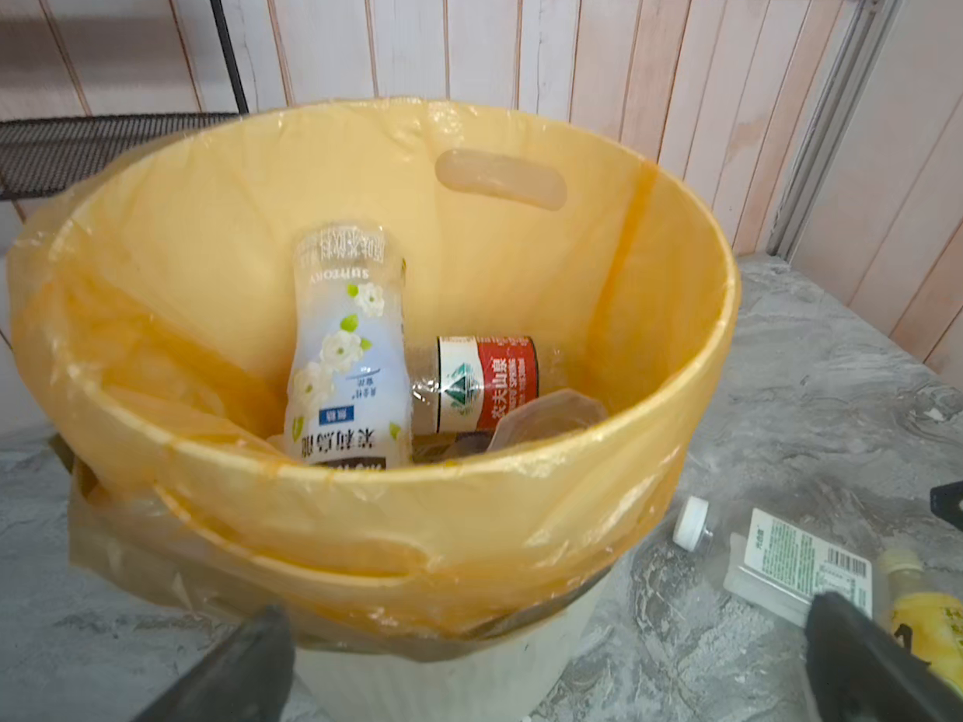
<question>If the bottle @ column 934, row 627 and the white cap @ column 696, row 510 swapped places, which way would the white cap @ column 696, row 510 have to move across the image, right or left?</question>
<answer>right</answer>
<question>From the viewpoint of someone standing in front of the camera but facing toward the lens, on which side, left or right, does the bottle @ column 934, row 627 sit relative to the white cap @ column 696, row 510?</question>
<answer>left</answer>
